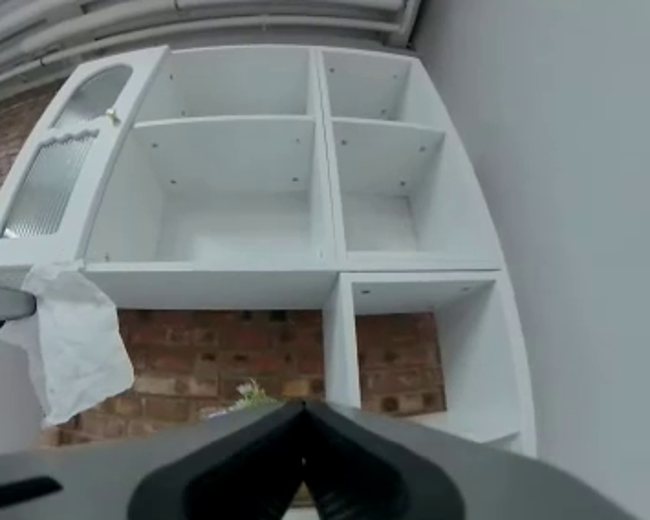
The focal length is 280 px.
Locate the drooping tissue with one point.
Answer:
(81, 339)

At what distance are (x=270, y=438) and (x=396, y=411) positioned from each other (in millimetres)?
614

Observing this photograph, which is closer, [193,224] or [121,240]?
[121,240]

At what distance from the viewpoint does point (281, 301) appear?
1.732 feet

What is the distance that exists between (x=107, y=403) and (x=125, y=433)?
85 millimetres

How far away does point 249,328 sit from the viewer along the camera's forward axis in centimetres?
62.5

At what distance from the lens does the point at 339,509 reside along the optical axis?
75mm

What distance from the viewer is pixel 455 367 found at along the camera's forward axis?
1.665 ft

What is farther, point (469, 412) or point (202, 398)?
point (202, 398)

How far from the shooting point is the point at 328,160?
47.7 centimetres

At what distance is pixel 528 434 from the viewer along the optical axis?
0.318 metres

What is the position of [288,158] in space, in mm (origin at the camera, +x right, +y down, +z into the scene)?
(-80, -229, 599)

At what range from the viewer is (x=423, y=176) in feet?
2.134

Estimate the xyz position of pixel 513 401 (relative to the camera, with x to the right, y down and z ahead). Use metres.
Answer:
(0.288, 0.212, 0.350)

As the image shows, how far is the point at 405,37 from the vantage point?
1.186m

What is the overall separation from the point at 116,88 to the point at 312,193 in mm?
535

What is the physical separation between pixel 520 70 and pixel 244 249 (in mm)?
898

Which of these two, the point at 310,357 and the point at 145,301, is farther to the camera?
the point at 310,357
